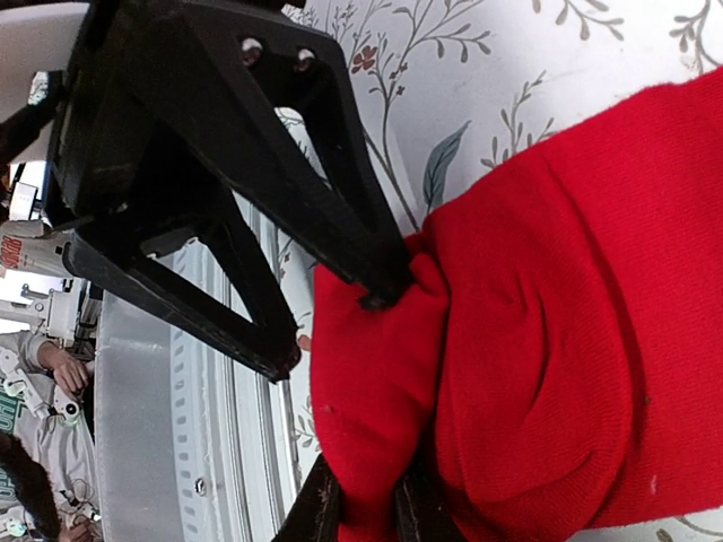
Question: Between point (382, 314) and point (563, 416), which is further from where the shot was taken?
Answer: Seen from the camera, of point (563, 416) and point (382, 314) the further one is point (382, 314).

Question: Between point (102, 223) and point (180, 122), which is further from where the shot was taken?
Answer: Seen from the camera, of point (180, 122) and point (102, 223) the further one is point (102, 223).

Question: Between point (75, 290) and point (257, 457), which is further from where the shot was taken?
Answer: Seen from the camera, of point (257, 457) and point (75, 290) the further one is point (75, 290).

